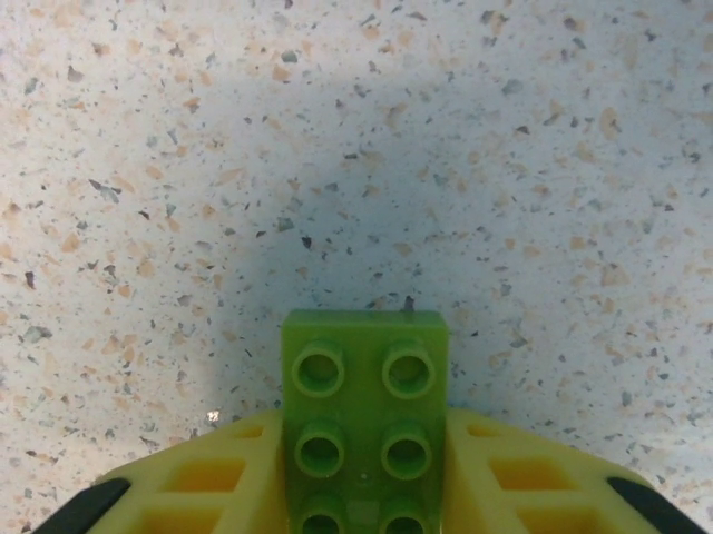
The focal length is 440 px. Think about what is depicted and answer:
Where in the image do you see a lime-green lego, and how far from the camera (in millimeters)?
(365, 412), 81 millimeters

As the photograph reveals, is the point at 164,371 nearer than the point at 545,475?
No

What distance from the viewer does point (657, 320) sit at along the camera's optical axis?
0.288 ft

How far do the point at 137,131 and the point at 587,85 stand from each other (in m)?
0.087

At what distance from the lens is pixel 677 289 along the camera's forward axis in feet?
0.284

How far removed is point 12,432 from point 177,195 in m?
0.067

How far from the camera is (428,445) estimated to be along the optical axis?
0.259 ft

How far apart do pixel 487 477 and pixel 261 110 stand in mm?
75

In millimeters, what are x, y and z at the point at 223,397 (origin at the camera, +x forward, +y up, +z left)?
(94, -27, 29)

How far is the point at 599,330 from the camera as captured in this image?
89mm

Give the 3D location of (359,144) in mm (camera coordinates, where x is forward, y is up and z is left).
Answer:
(84, 25, 0)

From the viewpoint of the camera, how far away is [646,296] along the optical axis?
0.087 m

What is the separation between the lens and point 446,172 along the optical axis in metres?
0.085

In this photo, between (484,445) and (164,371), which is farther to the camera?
(164,371)

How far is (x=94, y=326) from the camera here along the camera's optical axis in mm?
92

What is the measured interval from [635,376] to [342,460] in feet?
0.206

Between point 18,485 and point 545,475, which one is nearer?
point 545,475

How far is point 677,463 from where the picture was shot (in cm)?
9.3
